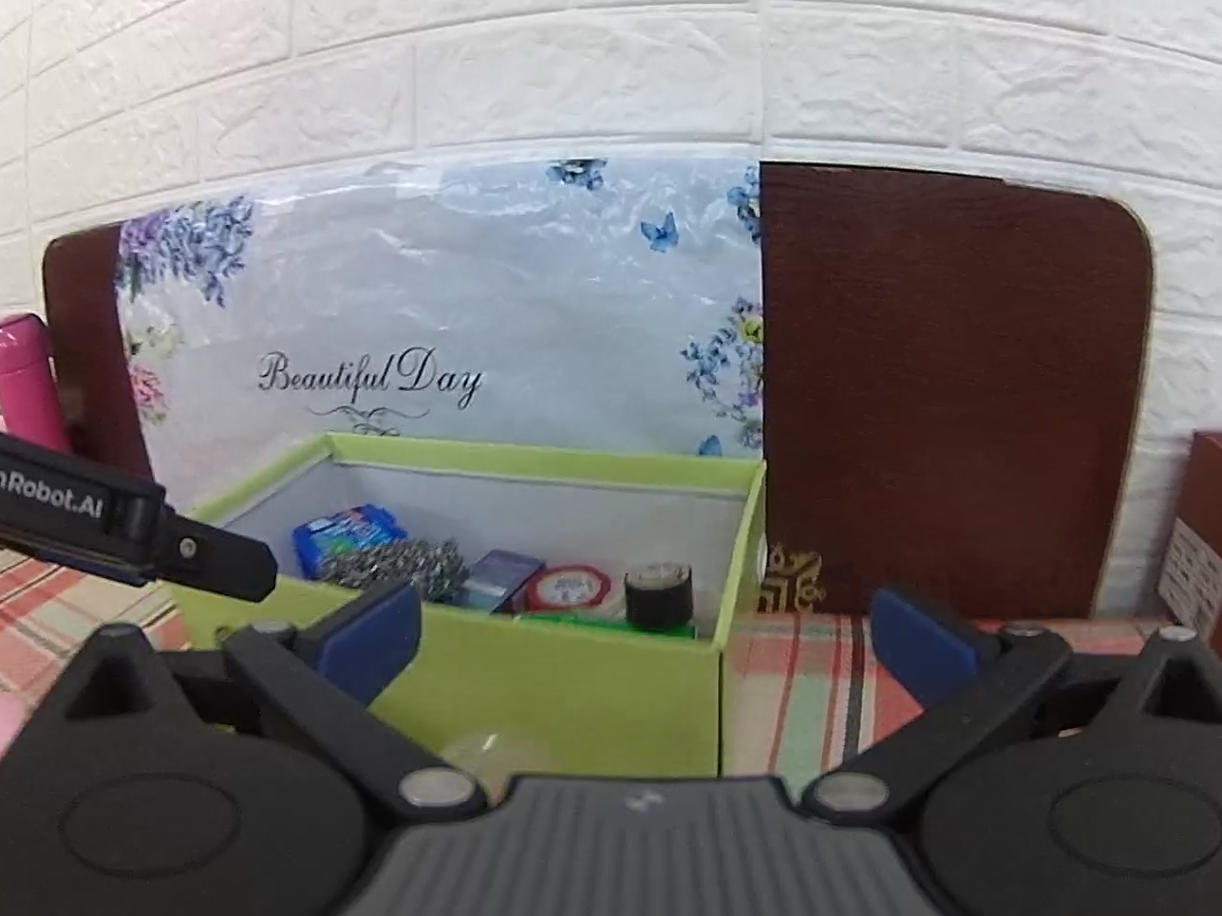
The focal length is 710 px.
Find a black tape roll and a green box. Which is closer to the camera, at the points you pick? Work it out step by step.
Black tape roll: at (659, 593), depth: about 30.0 cm
Green box: at (611, 701), depth: about 23.7 cm
Compare the depths: 23.7 < 30.0
Closer: green box
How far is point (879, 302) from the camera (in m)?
0.336
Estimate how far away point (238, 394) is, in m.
0.443
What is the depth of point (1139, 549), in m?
0.360
